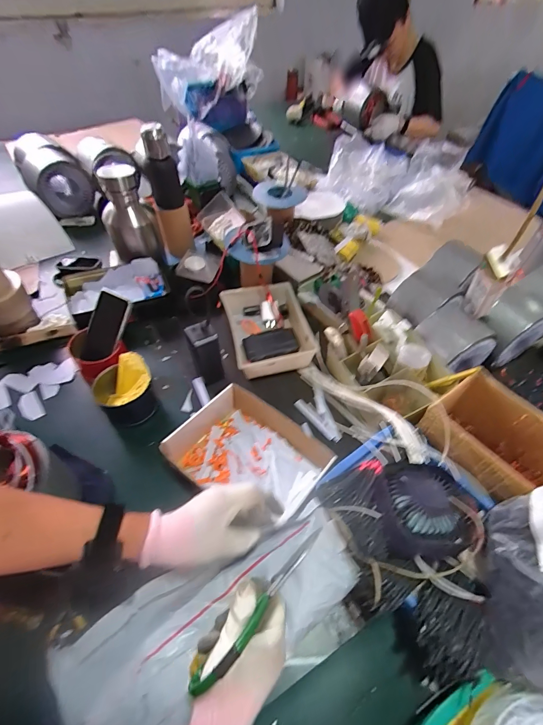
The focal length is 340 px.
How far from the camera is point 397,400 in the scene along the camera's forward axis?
65.8cm

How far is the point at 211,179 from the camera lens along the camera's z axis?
109.9 cm

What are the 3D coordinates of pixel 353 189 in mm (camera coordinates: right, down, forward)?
(281, -573, 1187)

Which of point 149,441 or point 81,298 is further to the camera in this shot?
point 81,298

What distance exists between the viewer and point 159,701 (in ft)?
1.14

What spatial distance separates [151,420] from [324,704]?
0.52 metres

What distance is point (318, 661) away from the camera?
1.431ft

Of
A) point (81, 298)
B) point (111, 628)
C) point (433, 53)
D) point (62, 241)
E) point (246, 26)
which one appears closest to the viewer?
point (111, 628)

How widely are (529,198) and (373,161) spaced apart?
1.47 metres

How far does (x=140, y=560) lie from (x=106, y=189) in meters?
0.81

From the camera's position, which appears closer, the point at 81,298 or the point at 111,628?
the point at 111,628

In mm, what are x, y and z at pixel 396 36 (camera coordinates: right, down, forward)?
(483, -1230, 1389)

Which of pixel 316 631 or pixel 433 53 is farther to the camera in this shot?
pixel 433 53

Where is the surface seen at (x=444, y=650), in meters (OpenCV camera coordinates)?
(0.197, 0.329, 0.352)

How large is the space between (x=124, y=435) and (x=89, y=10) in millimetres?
1956

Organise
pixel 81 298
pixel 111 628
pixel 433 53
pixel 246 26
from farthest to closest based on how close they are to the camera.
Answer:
pixel 433 53
pixel 246 26
pixel 81 298
pixel 111 628

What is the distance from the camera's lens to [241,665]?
0.972ft

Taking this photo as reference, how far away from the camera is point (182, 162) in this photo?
108.7 cm

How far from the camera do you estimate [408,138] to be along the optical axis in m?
1.59

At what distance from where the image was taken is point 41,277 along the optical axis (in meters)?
0.97

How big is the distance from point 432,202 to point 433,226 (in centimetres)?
7.6

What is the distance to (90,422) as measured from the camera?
2.224 ft

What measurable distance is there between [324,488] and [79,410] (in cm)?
50.5
